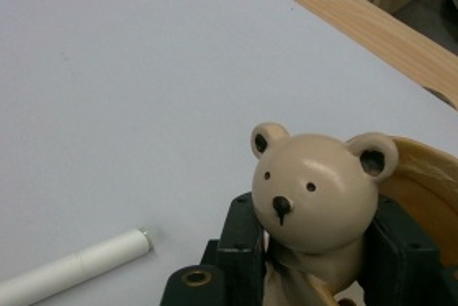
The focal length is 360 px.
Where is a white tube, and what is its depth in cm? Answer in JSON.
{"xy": [5, 298], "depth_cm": 13.4}
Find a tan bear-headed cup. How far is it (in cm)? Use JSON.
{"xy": [321, 177], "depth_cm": 7.2}
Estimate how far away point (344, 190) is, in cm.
7.2
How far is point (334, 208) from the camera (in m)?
0.071
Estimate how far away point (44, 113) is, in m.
0.195
